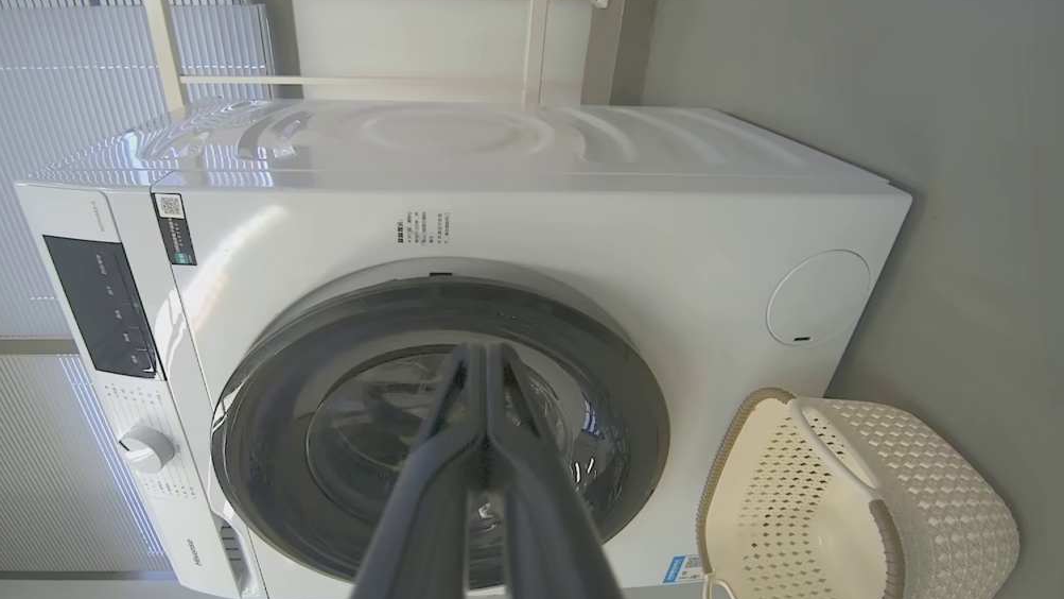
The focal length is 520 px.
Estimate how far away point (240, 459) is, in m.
0.515
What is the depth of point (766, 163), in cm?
50.2
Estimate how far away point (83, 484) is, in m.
1.356
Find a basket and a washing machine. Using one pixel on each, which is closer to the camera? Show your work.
Basket: at (854, 524), depth ≈ 54.1 cm
Washing machine: at (288, 242), depth ≈ 44.1 cm
Comparison: 44.1 < 54.1
Answer: washing machine
